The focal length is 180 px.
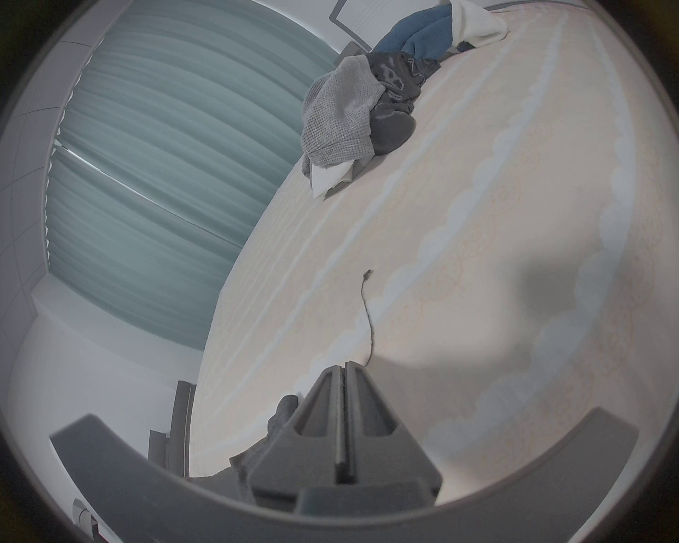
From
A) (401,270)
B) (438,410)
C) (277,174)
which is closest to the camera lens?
(438,410)

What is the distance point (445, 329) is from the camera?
7.5cm

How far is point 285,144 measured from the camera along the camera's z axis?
111.8 cm

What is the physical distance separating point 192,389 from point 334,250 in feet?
8.26

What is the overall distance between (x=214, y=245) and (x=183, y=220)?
1.098ft

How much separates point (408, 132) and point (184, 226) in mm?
1685

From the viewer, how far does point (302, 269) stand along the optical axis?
219 millimetres

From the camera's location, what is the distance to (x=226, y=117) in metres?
0.88

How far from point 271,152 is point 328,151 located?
1.27m

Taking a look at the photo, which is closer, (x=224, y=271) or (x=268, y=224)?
(x=268, y=224)

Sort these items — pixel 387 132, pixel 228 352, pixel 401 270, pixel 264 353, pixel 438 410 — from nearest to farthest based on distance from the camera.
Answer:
pixel 438 410, pixel 401 270, pixel 387 132, pixel 264 353, pixel 228 352

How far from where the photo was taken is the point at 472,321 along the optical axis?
68 millimetres

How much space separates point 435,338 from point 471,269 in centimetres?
3.8

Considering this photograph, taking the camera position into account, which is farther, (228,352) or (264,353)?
(228,352)

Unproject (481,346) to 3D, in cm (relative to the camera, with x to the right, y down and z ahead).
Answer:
(5.9, 3.1, 6.0)

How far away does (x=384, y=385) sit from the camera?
3.36 inches

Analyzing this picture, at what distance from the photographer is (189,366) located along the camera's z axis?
67.43 inches

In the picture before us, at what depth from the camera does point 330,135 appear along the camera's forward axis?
0.17 meters

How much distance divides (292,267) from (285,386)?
0.15 metres

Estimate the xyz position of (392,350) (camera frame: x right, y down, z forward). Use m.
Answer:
(0.029, 0.042, 0.091)

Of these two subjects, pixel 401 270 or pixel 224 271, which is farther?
pixel 224 271

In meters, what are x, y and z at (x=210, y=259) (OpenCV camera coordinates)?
(-1.121, -0.108, 1.404)

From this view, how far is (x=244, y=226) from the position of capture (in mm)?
1345
